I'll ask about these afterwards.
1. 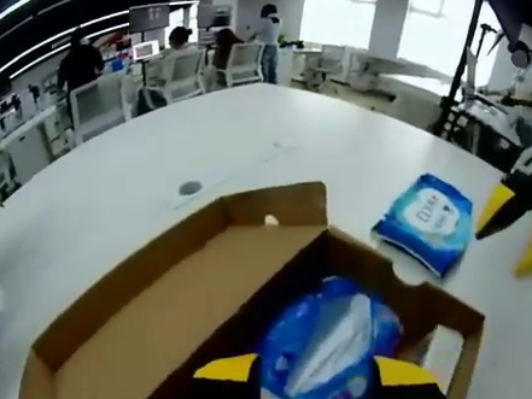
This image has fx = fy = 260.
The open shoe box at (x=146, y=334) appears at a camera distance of 16.2 centimeters.
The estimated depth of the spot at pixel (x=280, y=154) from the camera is 50.5 centimeters.
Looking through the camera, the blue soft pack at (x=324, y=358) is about 15.2 centimeters away.
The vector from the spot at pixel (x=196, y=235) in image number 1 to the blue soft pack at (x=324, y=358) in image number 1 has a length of 20.0 centimeters.
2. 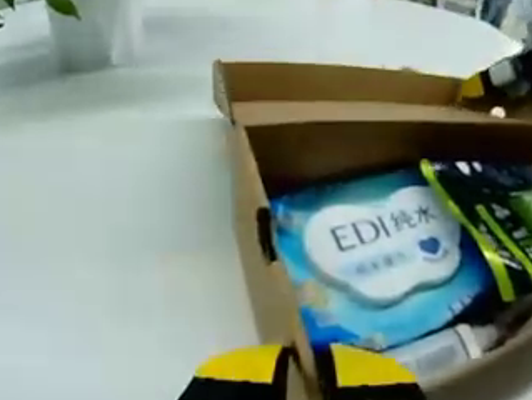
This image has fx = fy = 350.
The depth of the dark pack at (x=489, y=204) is 20.8 centimeters.
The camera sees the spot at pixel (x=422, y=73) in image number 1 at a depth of 344.0 centimeters.
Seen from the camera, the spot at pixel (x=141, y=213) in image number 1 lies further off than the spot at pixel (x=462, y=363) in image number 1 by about 26.3 centimeters.
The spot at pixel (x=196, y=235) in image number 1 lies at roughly 29.3 centimeters from the camera.
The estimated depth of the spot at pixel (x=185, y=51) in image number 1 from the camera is 197.0 centimeters.
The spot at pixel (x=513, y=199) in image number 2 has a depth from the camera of 21.3 centimeters.
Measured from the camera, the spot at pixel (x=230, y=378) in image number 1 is 7.3 centimeters away.
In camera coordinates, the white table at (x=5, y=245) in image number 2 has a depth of 22.4 centimeters.
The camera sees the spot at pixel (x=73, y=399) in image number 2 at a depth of 16.0 centimeters.
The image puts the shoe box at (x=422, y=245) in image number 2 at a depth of 20.7 centimeters.
